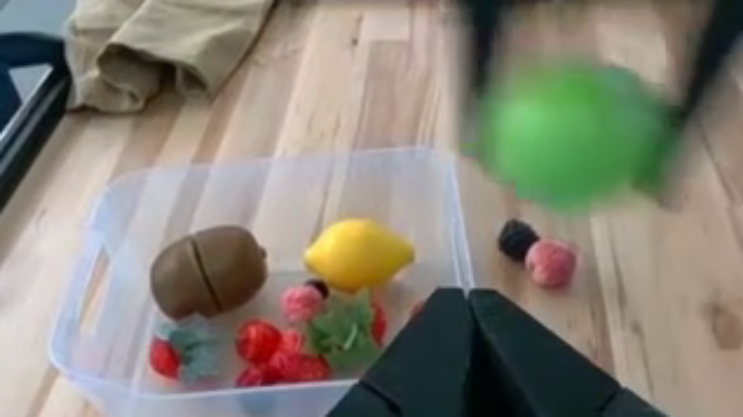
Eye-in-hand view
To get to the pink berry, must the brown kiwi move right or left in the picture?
right

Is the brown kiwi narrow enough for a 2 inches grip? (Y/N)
N

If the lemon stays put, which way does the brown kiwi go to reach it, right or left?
right

